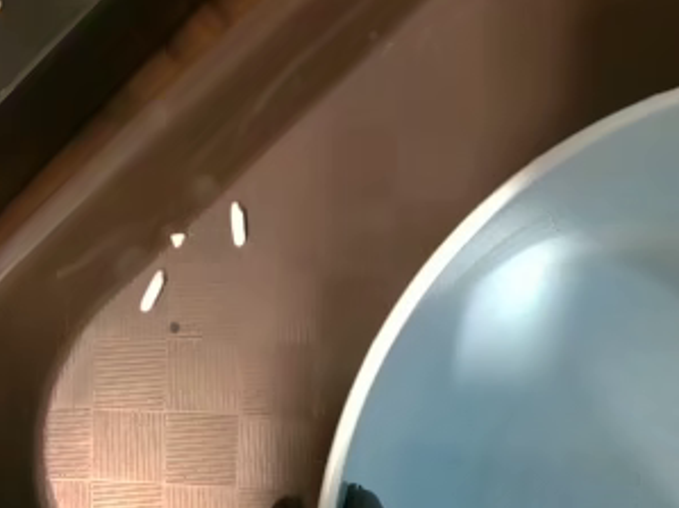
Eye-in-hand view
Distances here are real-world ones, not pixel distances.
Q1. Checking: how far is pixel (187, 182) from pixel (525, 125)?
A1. Close to 2.2 inches.

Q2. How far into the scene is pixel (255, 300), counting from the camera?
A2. The camera is 4.9 inches from pixel (255, 300).

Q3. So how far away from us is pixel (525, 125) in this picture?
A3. It's about 4.9 inches away.

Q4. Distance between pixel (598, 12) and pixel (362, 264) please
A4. Close to 2.2 inches.

